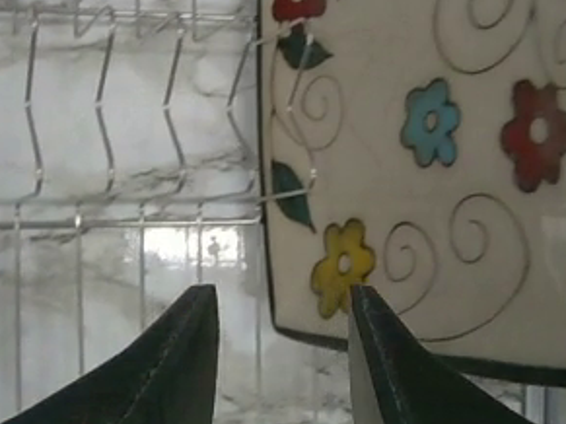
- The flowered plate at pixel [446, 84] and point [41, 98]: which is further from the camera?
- Point [41, 98]
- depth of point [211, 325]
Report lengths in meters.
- 0.139m
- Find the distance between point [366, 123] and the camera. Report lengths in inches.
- 13.2in
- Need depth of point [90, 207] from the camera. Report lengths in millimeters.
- 412mm
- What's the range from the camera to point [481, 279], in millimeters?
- 274mm
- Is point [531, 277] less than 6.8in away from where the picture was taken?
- No
